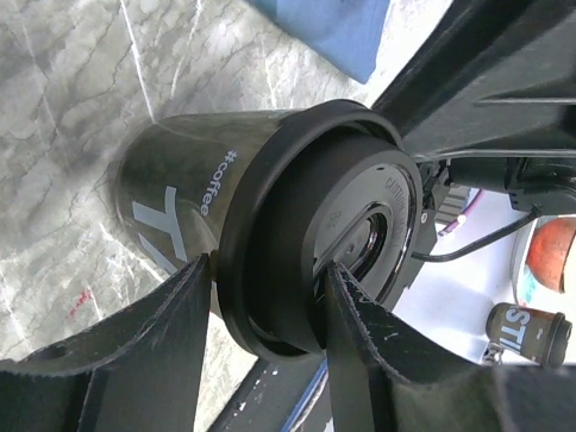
### what depth is pixel (343, 325) at
Tell me briefly.
It's roughly 0.096 m from the lens.

### 0.3 m — is pixel (392, 137) closer than that to the camera?
Yes

### is the cup @ (193, 195) further away than 0.3 m from cam
Don't guess: give can't see it if it isn't shown.
No

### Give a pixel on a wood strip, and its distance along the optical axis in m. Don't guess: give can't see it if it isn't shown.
can't see it

